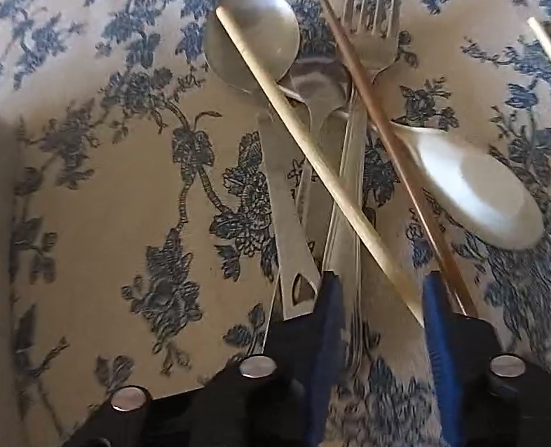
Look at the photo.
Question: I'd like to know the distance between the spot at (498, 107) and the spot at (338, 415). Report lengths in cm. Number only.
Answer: 14.4

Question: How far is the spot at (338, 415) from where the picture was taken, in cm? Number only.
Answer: 13.2

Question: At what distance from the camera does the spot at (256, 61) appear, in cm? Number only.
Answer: 16.2

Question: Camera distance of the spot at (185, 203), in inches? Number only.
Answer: 6.5

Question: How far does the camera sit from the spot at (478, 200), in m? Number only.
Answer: 0.138

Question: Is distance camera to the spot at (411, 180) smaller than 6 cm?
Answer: no

